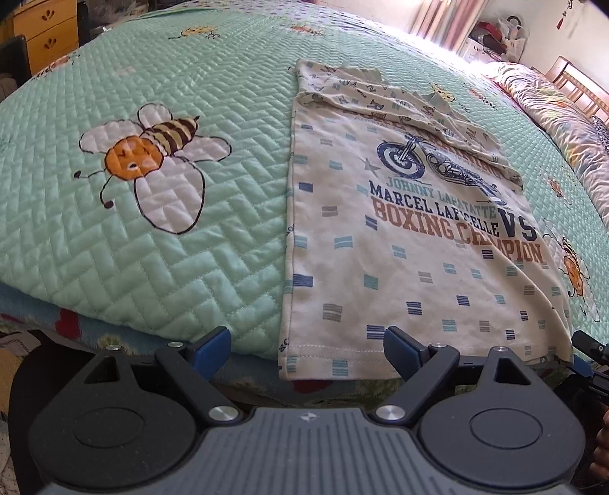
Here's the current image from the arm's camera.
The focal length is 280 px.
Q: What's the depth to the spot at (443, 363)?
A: 85 millimeters
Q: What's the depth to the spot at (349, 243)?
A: 206 millimeters
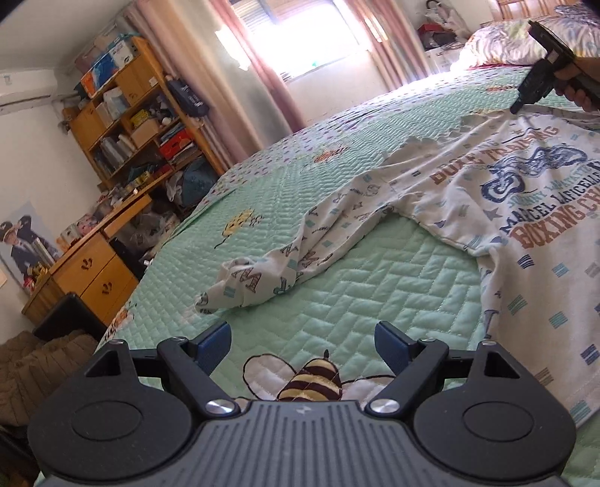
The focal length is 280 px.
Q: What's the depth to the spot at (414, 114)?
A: 675 millimeters
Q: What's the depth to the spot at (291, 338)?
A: 238 millimeters
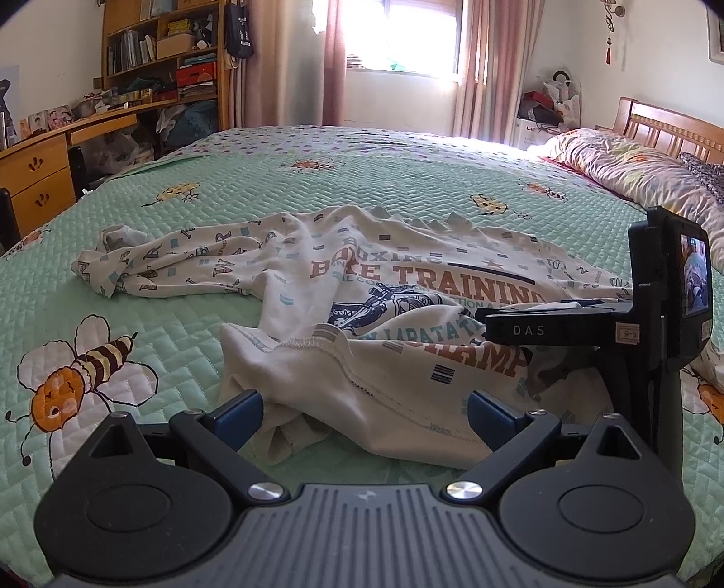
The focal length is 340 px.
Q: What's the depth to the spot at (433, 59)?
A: 2152 millimeters
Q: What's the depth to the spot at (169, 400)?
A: 186 millimeters
